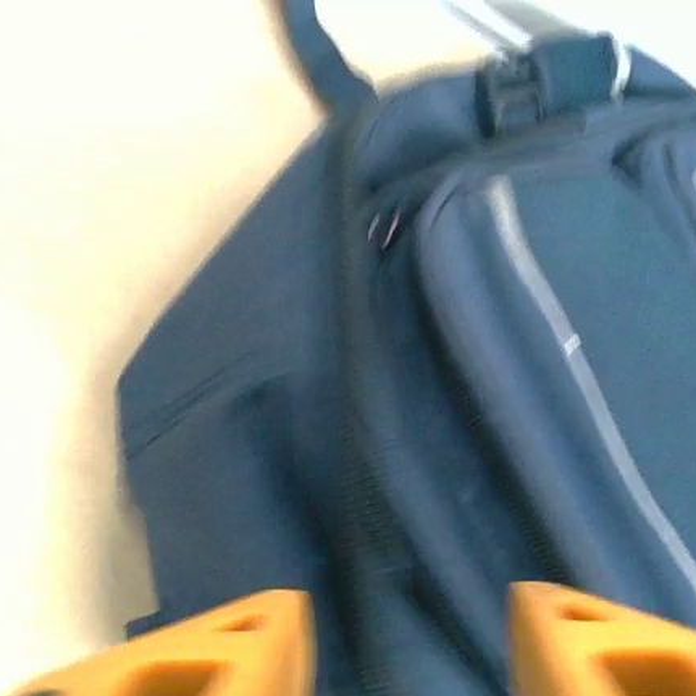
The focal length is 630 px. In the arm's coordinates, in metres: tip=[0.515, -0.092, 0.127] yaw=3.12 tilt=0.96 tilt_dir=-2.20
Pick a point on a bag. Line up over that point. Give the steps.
Bag: at (461, 419)
Going straight down, the gripper lands at: (162, 588)
Error right in the picture ≈ 0.037 m
Error up in the picture ≈ 0.040 m
Picture right, in the arm's axes = (cos(yaw), sin(yaw)) = (cos(3.12), sin(3.12)) = (-1.000, 0.022)
Picture up, in the arm's axes = (-sin(yaw), cos(yaw)) = (-0.022, -1.000)
Move = error right * picture right + error up * picture up = 0.037 * (-1.000, 0.022) + 0.040 * (-0.022, -1.000) = (-0.038, -0.039) m
Target = tip + move = (0.515, -0.092) + (-0.038, -0.039) = (0.477, -0.131) m
Length of the move = sqrt((-0.038)^2 + (-0.039)^2) = 0.054 m
Already lined up (within 0.02 m)? 0.054 >= 0.02, so no
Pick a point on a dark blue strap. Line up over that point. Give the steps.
Dark blue strap: at (343, 89)
Going straight down, the gripper lands at: (162, 588)
Error right in the picture ≈ 0.045 m
Error up in the picture ≈ 0.182 m
Picture right, in the arm's axes = (cos(yaw), sin(yaw)) = (cos(3.12), sin(3.12)) = (-1.000, 0.022)
Picture up, in the arm's axes = (-sin(yaw), cos(yaw)) = (-0.022, -1.000)
Move = error right * picture right + error up * picture up = 0.045 * (-1.000, 0.022) + 0.182 * (-0.022, -1.000) = (-0.049, -0.181) m
Target = tip + move = (0.515, -0.092) + (-0.049, -0.181) = (0.466, -0.273) m
Length of the move = sqrt((-0.049)^2 + (-0.181)^2) = 0.188 m
Already lined up (within 0.02 m)? 0.188 >= 0.02, so no
